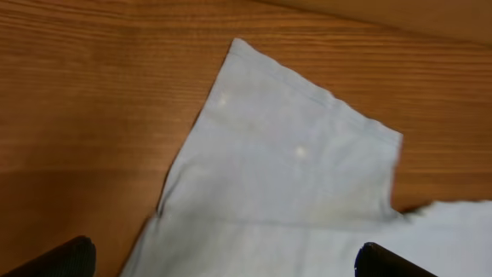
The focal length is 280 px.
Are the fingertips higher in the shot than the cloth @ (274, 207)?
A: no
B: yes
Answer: A
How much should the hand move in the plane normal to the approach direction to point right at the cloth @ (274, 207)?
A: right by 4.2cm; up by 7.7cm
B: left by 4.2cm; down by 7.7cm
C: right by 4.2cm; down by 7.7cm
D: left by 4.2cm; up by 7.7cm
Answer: C
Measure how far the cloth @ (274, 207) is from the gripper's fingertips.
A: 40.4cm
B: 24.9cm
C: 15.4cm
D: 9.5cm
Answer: C
